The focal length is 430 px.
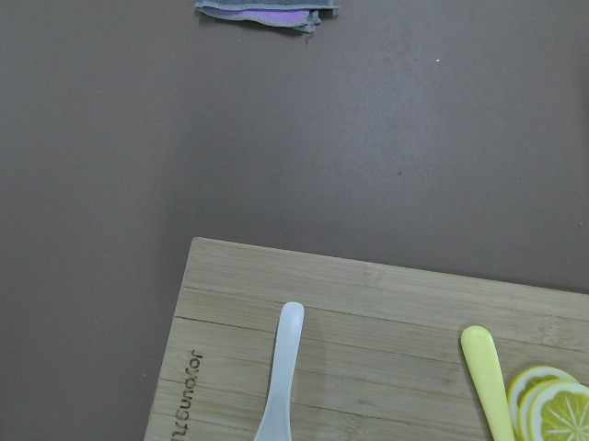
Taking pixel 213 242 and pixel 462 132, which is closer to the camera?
pixel 213 242

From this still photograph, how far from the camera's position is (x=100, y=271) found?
0.350 metres

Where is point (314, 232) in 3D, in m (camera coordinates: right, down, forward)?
(0.016, 0.012, 0.355)

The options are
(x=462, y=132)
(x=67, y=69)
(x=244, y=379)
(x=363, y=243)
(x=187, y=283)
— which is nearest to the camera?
(x=244, y=379)

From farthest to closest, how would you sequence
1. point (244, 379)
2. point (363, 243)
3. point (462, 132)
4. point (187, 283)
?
point (462, 132) > point (363, 243) > point (187, 283) > point (244, 379)

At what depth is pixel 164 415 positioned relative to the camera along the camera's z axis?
0.301 m

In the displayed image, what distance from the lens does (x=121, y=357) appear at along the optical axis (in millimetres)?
329

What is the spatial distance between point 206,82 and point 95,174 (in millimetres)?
132

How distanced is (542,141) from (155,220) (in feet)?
1.131

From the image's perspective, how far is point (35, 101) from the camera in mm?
400

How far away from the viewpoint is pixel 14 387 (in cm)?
32.4

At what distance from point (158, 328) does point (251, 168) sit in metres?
0.153

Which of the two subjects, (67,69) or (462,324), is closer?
(462,324)

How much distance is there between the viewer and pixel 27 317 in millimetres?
340

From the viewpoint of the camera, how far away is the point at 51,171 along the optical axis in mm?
378

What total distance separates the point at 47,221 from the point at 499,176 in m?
0.390

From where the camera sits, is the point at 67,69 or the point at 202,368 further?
the point at 67,69

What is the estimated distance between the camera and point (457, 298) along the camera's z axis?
0.320m

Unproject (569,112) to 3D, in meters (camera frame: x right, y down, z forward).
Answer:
(0.247, -0.096, 0.383)

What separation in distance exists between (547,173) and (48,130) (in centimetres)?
44.6

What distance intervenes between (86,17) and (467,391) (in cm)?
48.2

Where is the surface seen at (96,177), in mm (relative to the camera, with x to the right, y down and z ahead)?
(-176, -37, 376)

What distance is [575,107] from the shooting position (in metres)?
0.384
